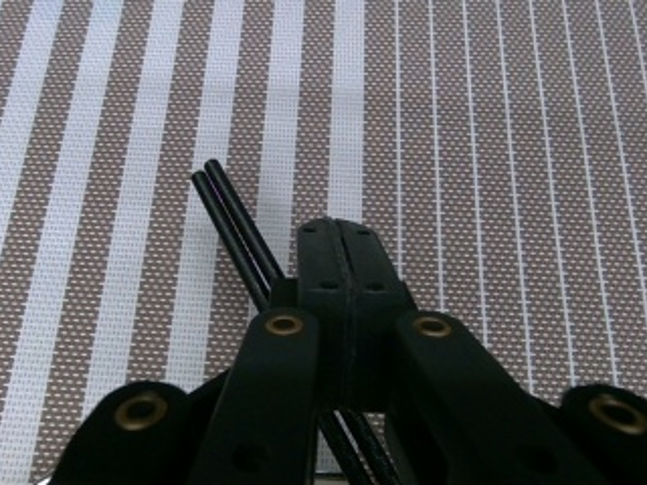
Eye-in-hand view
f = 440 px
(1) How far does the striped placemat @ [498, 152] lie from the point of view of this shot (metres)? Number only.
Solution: 0.153
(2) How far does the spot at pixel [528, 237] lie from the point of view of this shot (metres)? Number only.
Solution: 0.145
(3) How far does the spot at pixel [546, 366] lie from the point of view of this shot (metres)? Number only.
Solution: 0.134
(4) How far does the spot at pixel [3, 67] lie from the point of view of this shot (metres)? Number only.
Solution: 0.149
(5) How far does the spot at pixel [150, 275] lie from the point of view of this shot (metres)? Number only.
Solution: 0.133
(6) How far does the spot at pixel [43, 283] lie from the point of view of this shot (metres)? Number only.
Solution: 0.130
